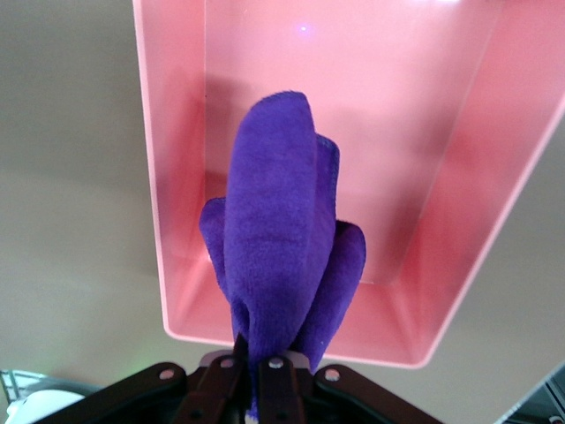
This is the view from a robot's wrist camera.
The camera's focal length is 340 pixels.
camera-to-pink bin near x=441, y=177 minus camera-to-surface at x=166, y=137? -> 8 cm
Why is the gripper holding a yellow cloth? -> The cloth is purple, not yellow.
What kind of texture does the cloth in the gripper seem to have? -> It looks soft and fuzzy, with a short nap.
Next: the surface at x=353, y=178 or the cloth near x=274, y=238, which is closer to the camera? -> the cloth near x=274, y=238
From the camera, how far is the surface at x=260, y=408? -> 9 cm
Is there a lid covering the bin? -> No, the bin is open with no lid on it.
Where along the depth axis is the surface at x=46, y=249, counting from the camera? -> 39 cm
